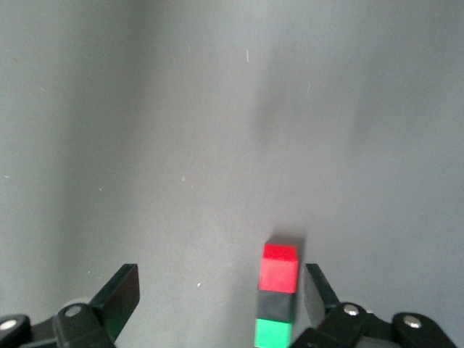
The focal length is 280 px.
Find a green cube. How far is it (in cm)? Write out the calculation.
Location: (271, 333)
Endpoints: (255, 333), (291, 335)
Size in pixels = sqrt((291 - 255)^2 + (335 - 333)^2) = 36 px
Physical size ≈ 3.7 cm
Distance = focal length * physical size / size in pixels = 280 * 3.7 / 36 = 28.8 cm
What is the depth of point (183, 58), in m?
0.300
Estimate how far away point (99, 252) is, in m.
0.348
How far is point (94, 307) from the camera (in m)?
0.113
